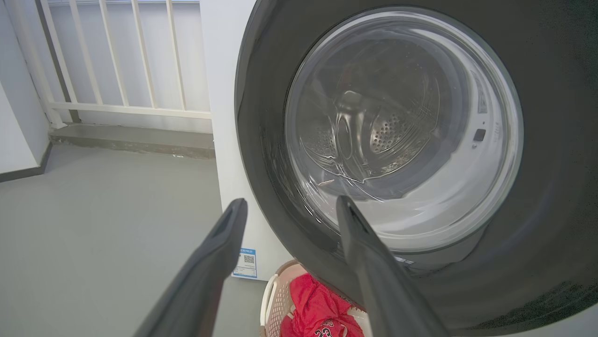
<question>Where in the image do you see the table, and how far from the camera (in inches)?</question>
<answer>Not visible</answer>
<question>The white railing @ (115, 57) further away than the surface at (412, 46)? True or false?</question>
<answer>True</answer>
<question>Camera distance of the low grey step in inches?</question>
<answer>50.9</answer>
